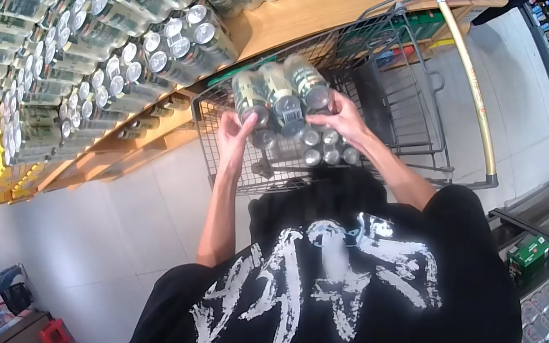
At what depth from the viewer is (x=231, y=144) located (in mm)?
483

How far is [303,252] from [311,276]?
0.044m

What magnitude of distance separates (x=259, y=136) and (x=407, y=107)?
0.402 metres

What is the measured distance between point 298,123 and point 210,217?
10.33 inches

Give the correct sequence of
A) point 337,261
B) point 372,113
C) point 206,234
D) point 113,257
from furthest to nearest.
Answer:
point 113,257 > point 372,113 > point 206,234 > point 337,261

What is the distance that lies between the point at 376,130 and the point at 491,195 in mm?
1144

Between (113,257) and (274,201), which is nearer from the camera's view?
(274,201)

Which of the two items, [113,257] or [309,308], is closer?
[309,308]

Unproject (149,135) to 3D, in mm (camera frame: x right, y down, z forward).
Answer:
(-573, -173, 1075)

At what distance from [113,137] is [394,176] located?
102.0 centimetres

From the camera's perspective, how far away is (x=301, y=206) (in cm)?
54.7

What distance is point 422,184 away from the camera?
40.7 centimetres

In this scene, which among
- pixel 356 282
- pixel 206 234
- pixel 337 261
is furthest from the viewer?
pixel 206 234

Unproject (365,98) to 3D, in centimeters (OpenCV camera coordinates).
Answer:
(29.7, -24.5, 78.4)

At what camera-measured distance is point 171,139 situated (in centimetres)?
141.6

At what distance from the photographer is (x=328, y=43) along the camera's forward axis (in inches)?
27.75

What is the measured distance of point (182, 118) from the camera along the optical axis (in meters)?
1.072

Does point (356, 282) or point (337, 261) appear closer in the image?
point (356, 282)

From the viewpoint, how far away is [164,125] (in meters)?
1.062

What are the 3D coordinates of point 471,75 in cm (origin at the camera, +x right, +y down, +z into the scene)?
(44.3, -23.0, 42.4)

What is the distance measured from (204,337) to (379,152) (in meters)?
0.423

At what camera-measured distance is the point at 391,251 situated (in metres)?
0.303

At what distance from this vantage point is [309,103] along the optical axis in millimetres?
506
